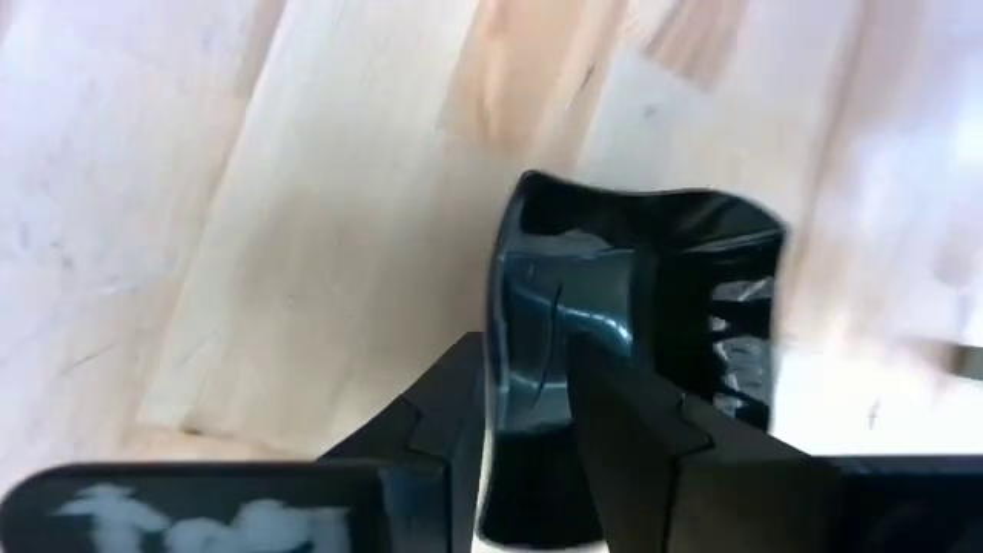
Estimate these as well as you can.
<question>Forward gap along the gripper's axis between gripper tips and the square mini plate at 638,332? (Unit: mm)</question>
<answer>25 mm</answer>
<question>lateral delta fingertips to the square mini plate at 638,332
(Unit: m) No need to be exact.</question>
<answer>0.03 m right</answer>
